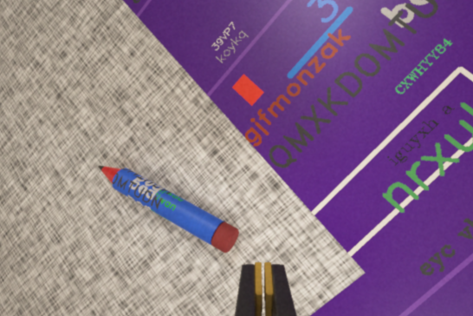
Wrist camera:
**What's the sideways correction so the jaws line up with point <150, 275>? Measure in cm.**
7 cm left

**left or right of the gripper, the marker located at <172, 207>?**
left

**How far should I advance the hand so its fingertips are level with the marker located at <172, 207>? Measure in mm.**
68 mm

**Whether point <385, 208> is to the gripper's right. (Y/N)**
Y

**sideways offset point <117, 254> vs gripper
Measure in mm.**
96 mm left

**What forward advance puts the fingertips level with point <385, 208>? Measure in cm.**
6 cm

